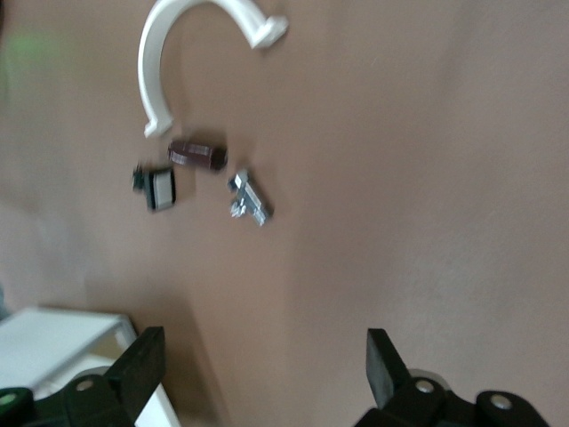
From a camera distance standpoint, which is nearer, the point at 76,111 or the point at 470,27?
the point at 470,27

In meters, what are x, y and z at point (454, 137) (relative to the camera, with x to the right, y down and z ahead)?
(0.132, -0.063, 0.271)

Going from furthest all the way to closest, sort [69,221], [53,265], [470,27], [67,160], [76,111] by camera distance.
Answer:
[53,265]
[69,221]
[67,160]
[76,111]
[470,27]

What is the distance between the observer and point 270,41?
304mm

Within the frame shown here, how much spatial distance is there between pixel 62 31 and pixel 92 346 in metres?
0.444

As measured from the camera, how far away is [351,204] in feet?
1.087

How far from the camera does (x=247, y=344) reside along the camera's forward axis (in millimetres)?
475

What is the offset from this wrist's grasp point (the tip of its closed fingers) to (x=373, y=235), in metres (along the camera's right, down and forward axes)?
(0.094, -0.045, 0.168)

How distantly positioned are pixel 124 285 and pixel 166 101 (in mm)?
329

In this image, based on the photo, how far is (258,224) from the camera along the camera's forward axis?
0.393m

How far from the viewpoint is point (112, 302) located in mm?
607

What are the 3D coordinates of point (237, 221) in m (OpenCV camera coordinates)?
(-0.058, 0.005, 0.406)

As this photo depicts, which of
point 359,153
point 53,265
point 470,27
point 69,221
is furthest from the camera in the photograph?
point 53,265

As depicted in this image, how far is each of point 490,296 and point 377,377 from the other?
0.728 feet

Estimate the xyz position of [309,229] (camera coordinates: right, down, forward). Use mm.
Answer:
(24, 12, 363)

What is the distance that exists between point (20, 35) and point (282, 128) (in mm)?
420

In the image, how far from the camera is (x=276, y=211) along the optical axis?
37.5cm

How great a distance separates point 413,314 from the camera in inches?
13.44

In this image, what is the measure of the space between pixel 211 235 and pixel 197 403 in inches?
13.64

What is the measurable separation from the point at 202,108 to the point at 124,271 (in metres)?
0.324

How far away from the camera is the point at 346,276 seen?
1.189 ft

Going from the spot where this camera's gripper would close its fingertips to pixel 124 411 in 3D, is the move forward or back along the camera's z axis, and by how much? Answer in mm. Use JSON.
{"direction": "back", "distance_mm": 74}

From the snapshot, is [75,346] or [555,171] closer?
[555,171]

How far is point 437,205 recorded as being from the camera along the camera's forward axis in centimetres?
29.5

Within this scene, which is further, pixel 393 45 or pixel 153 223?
pixel 153 223

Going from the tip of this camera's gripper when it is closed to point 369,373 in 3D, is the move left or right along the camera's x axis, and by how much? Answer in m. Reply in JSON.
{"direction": "right", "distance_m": 0.046}

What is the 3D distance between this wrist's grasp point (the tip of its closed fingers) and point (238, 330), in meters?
0.328
